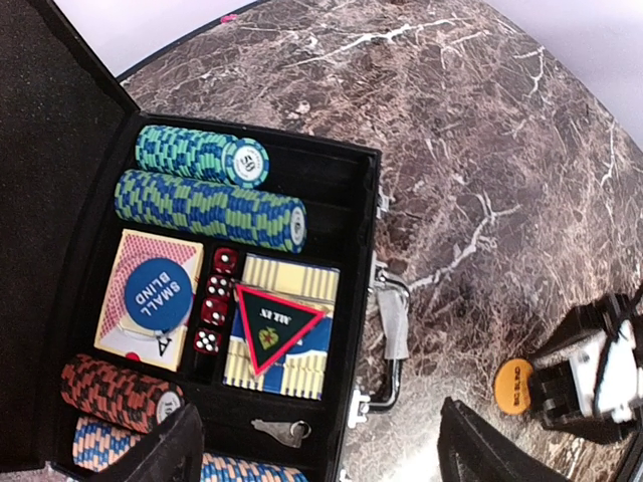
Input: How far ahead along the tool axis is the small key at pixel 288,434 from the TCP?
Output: 3.1 in
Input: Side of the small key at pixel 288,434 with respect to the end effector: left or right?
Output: Left
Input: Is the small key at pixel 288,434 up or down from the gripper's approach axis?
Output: Down
